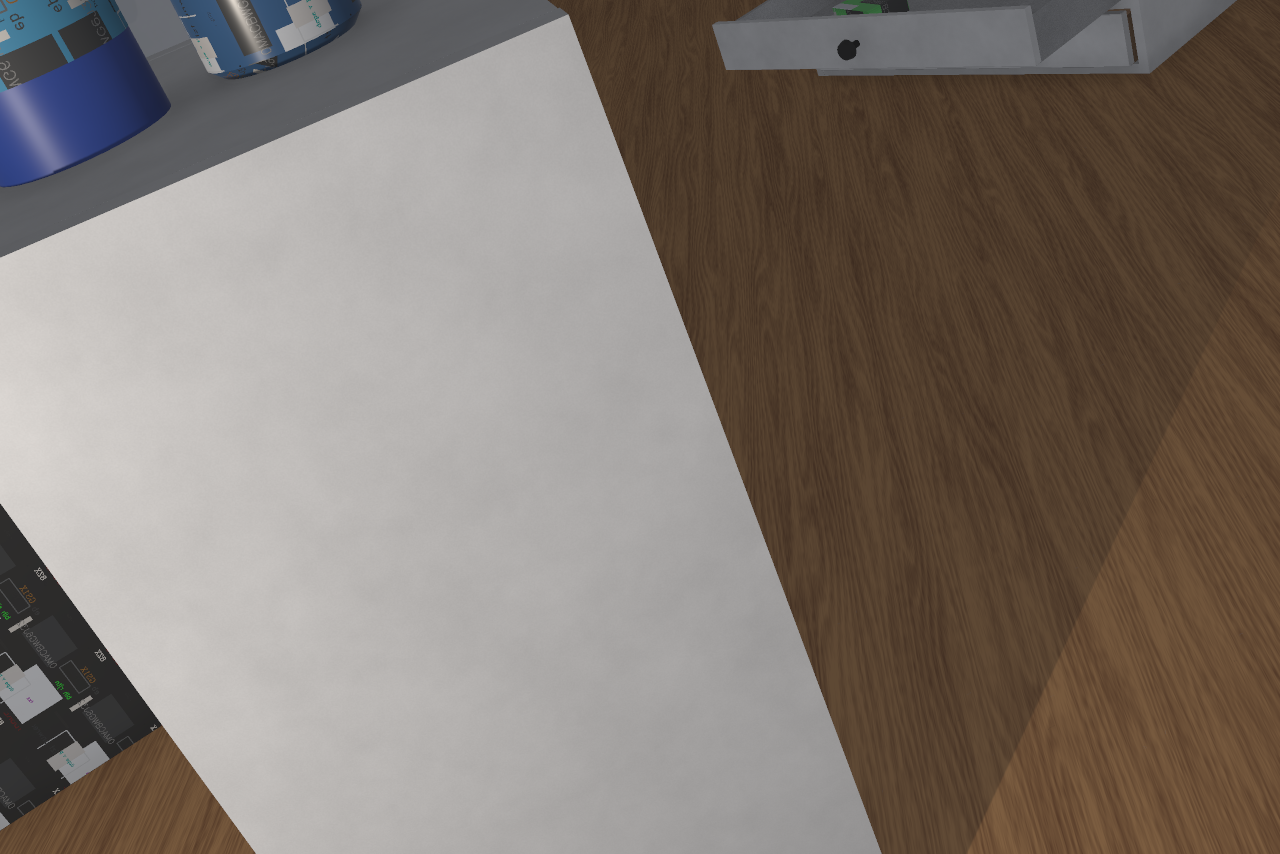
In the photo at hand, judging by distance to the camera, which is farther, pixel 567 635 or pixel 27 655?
pixel 27 655

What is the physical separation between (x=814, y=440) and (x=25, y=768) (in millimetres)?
796

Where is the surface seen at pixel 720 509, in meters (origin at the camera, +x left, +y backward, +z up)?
(-0.038, -0.624, -0.039)

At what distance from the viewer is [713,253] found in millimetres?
1742

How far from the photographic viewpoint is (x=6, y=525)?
1.15 meters

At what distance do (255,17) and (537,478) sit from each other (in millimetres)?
248

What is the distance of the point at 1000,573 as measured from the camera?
1049 mm

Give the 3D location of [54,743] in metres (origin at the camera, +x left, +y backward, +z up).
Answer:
(0.539, -1.222, -0.292)

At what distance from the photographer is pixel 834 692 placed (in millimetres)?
1003

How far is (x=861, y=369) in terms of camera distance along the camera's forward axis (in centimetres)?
137.6

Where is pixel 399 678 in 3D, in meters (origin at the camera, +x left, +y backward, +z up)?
(0.112, -0.620, -0.118)

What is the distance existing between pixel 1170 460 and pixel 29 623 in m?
0.99

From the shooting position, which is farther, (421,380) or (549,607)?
(549,607)

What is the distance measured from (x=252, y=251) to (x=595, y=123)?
144mm

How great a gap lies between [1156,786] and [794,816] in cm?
26.9

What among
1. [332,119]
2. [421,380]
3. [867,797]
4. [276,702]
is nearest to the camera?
[332,119]

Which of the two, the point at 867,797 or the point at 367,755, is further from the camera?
the point at 867,797

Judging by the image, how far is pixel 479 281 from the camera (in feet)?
1.79

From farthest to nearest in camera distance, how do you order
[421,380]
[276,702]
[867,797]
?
1. [867,797]
2. [276,702]
3. [421,380]

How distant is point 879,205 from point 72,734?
43.60 inches

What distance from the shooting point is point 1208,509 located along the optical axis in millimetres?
1029

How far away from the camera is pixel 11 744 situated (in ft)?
3.94

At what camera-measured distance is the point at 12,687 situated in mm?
1187
